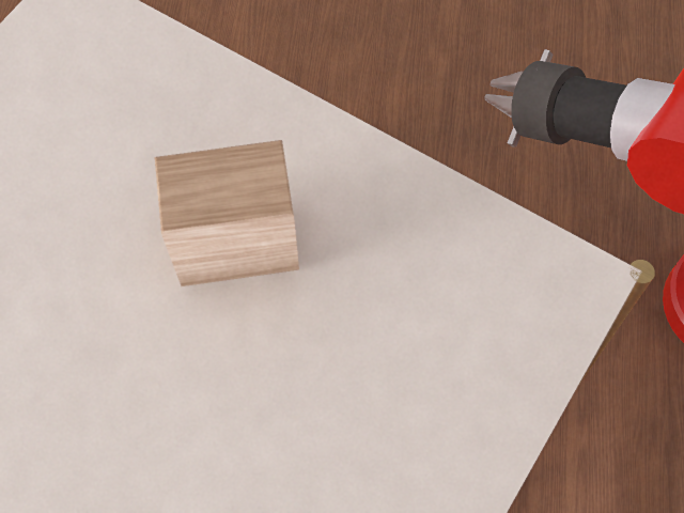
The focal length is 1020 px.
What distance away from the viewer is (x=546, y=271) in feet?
1.613

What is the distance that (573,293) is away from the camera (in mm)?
487

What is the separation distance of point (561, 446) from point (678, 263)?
0.221 meters

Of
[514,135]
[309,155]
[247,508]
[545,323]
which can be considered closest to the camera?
[247,508]

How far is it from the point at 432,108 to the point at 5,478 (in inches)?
30.48

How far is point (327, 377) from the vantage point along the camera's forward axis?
470mm

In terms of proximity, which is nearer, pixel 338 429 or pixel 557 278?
pixel 338 429

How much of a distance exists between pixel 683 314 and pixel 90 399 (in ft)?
2.275

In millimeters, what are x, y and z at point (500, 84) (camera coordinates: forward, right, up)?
(969, 151, 164)

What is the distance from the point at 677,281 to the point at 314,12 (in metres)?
0.512

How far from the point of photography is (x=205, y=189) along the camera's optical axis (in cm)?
44.3

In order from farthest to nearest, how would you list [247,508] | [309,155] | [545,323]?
[309,155] > [545,323] > [247,508]

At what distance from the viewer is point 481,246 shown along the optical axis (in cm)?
49.8

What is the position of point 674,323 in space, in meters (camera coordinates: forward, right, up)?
(1.010, 0.331, -0.066)

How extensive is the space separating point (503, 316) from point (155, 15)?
25.1 centimetres

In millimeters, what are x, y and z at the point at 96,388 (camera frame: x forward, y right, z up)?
(468, -113, -61)

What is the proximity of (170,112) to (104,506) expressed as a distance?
203 mm

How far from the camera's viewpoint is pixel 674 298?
1.003m

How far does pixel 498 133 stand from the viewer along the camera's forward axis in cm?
112.1

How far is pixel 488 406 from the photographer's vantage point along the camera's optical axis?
18.26 inches

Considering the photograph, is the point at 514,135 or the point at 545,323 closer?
the point at 545,323

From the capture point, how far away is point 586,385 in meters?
1.001
